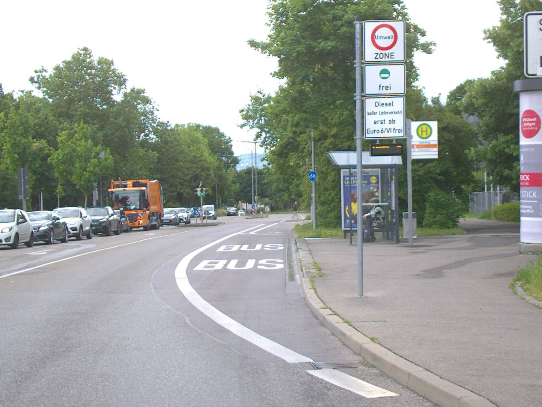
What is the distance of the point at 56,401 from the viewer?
8983 mm

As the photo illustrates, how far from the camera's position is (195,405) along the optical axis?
8.70 meters

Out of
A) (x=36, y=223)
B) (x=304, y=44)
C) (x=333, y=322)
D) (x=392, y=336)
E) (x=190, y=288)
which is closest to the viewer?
(x=392, y=336)

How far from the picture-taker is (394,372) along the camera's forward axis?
9.69 meters

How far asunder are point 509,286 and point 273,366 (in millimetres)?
8974

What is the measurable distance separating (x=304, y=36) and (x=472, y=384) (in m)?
32.7

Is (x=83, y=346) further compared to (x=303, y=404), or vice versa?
(x=83, y=346)

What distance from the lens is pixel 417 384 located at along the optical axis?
8.81 m

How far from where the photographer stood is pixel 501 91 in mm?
44814

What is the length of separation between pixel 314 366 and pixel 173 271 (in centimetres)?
1406

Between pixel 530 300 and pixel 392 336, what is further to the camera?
pixel 530 300

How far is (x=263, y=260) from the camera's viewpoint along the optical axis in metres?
28.1

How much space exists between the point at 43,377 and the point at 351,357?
300cm

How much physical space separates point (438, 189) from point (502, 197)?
77.5 ft

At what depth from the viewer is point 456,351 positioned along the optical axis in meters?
10.7

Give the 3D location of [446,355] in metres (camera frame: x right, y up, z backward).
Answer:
(1.56, -1.35, -10.36)

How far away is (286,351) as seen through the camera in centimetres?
1161

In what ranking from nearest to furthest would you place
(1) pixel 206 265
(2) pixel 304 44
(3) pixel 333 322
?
(3) pixel 333 322
(1) pixel 206 265
(2) pixel 304 44

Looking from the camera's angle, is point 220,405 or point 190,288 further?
point 190,288

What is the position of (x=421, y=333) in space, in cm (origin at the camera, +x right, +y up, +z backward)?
(159, -135, -1222)

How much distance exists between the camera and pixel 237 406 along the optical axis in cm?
865

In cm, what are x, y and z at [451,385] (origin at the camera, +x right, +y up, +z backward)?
(135, -135, -871)

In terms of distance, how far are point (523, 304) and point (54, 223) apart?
33619 mm
